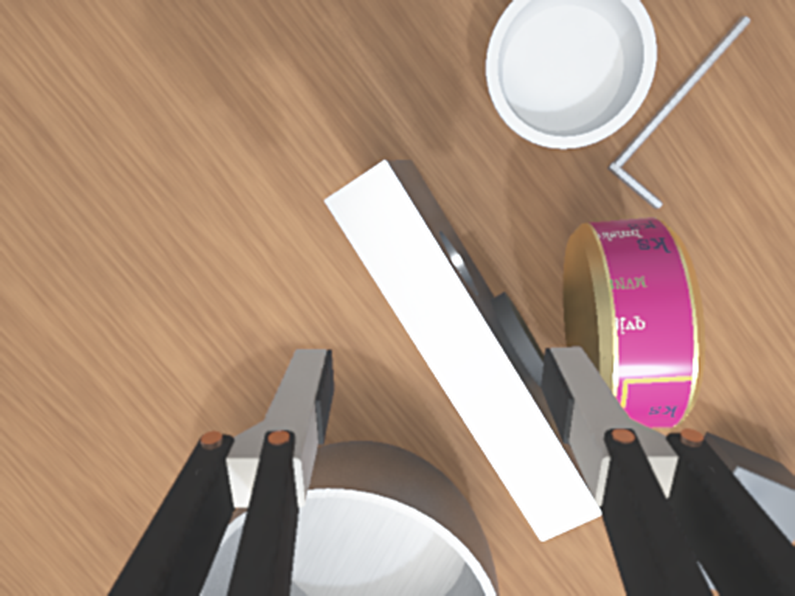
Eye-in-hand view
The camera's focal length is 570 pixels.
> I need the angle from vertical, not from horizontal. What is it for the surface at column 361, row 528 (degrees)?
90 deg.
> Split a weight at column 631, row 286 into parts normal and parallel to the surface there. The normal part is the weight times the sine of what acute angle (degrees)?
54 deg.
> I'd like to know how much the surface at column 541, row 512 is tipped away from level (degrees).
0 deg.
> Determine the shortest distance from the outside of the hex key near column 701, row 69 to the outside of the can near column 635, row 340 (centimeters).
1.9 centimeters.
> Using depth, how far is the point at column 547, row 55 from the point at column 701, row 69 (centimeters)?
6.5 centimeters.
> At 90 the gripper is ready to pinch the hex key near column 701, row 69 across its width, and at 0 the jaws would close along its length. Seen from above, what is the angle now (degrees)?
51 deg.
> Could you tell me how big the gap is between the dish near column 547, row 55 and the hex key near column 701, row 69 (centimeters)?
1.4 centimeters.
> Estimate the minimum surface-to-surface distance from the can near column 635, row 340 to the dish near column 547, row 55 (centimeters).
3.3 centimeters.
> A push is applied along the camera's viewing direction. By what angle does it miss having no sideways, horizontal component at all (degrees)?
15 deg.
